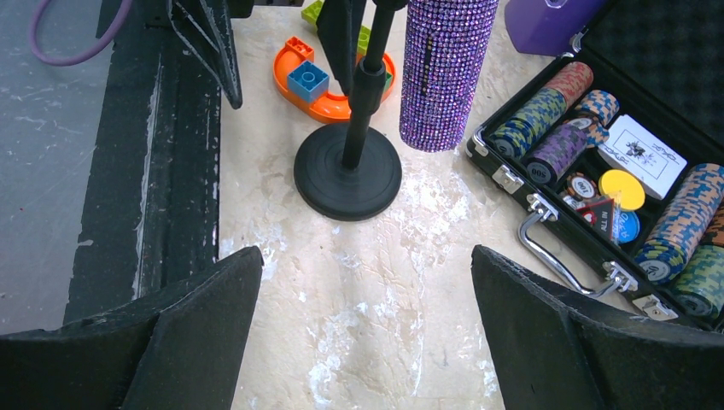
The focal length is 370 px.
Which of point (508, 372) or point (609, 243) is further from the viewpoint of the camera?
point (609, 243)

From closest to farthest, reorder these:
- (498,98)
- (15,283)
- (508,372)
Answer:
1. (508,372)
2. (15,283)
3. (498,98)

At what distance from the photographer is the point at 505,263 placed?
4.67 inches

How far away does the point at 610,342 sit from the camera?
64 millimetres

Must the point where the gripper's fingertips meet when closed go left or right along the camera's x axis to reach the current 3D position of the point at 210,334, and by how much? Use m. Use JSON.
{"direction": "left", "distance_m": 0.041}

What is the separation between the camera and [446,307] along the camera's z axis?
13.53 inches

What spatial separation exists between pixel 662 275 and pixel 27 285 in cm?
56.3

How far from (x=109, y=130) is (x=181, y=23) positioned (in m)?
0.164

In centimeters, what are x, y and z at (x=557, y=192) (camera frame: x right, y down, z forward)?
(20.7, -1.9, 40.3)

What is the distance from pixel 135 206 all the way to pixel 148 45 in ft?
0.638

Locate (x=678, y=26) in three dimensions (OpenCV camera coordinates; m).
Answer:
(0.343, -0.204, 0.406)

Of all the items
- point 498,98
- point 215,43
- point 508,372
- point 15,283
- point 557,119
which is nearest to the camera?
point 508,372

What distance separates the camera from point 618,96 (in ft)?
1.469

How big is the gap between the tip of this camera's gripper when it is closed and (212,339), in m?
0.064

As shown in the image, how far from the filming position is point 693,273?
35.4 cm

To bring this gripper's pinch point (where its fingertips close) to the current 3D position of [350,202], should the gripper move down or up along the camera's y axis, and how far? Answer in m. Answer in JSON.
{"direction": "up", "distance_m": 0.034}

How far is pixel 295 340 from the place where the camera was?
313mm

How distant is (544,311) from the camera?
0.289 ft

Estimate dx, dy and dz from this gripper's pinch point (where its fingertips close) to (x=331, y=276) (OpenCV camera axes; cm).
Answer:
(-3.2, 3.4, 19.1)

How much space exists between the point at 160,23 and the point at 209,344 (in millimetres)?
444

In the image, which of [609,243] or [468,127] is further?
[468,127]

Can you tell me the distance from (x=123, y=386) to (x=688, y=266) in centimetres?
47.1

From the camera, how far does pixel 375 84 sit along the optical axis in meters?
0.260

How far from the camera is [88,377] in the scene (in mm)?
56

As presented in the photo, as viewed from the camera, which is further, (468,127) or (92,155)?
(468,127)

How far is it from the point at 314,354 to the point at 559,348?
262 millimetres

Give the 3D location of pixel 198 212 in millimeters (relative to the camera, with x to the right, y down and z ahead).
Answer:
(-157, 2, 341)
